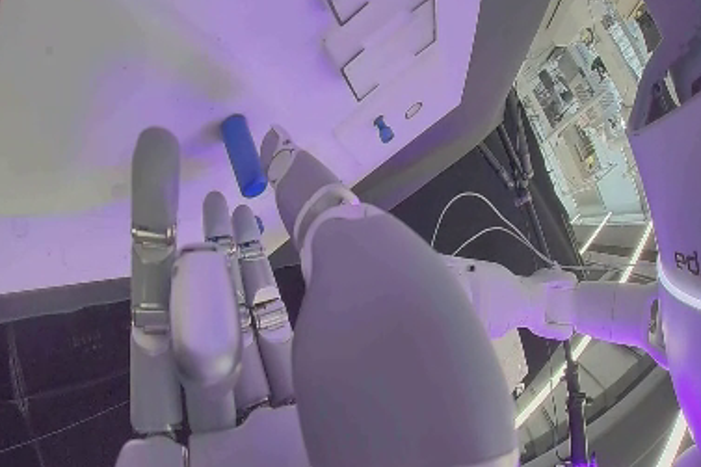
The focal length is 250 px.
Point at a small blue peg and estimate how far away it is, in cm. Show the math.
Position in the image: (244, 155)
Edges: (230, 115), (257, 196)
Apparent size = √((257 - 230)² + (196 - 115)²) = 85 px
Real size ≈ 4.4 cm
Distance = focal length · real size / apparent size = 250 · 4.4 / 85 = 12.9 cm
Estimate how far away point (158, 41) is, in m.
0.08
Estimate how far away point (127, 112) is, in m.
0.10
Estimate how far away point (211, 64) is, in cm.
10.4
